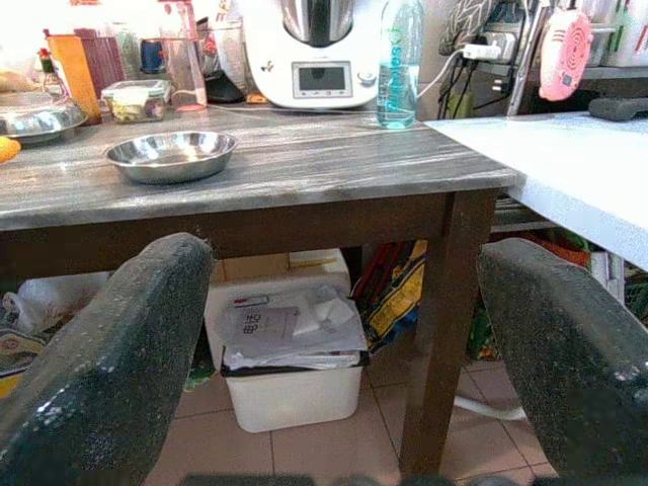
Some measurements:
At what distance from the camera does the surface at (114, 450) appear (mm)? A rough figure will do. 61 millimetres
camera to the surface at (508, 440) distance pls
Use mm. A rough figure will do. 946 millimetres
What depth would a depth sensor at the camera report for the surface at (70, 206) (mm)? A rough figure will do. 427 millimetres
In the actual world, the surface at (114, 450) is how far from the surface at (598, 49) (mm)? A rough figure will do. 1059 millimetres
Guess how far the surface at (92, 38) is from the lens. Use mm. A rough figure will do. 819 millimetres
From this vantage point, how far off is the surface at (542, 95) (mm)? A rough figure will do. 795 millimetres
